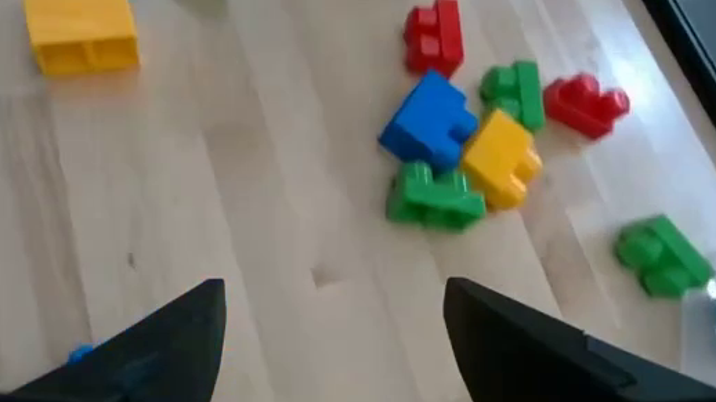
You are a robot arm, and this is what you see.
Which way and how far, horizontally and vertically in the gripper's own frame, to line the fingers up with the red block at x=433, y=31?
right by 10.0cm; up by 7.5cm
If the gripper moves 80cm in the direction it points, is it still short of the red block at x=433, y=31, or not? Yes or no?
no
